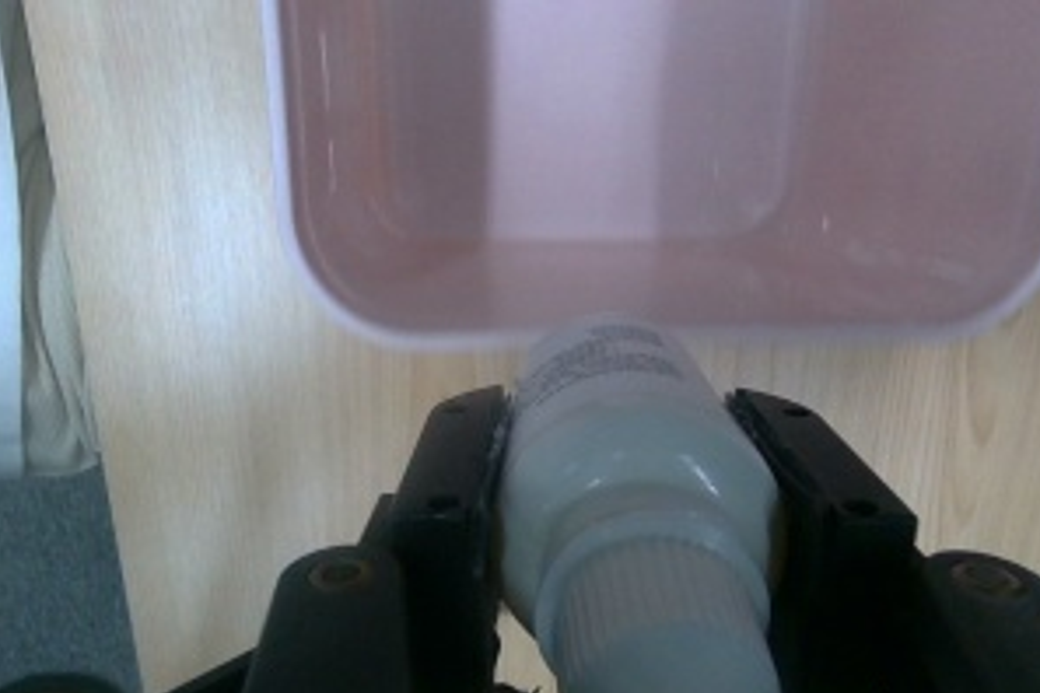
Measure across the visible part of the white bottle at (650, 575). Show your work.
Physical span ≈ 2.6 cm
Endpoints: (506, 578), (765, 574)
Span in the image = √((765 − 506)² + (578 − 574)²) = 259 px
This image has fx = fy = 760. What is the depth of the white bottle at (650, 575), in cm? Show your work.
Distance from the camera = focal length × physical span / span in the image = 760 × 2.6 / 259 = 7.6 cm
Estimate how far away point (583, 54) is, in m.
0.249
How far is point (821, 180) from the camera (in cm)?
25.9
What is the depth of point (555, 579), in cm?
7.2
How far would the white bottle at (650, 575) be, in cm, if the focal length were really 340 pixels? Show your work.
Distance from the camera = focal length × physical span / span in the image = 340 × 2.6 / 259 = 3.4 cm
